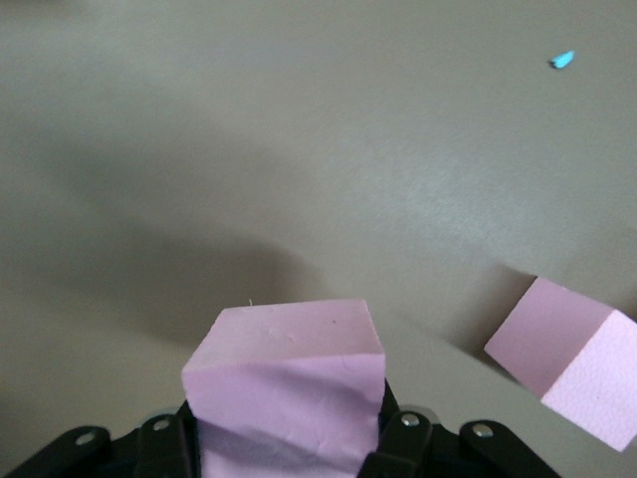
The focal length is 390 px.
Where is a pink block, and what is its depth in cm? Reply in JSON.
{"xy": [564, 344], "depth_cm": 20.3}
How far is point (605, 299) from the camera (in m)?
0.256
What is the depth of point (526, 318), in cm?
23.8
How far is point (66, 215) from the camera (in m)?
0.224
